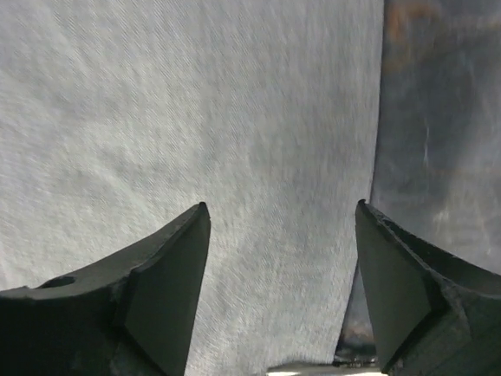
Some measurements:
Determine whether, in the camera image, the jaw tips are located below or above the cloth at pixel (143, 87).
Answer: Below.
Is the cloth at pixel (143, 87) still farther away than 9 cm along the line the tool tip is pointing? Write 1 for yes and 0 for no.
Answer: 0
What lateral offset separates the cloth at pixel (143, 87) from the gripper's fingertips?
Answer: 6.7 cm left.
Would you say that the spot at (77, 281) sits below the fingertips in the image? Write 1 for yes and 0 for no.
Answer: 1.
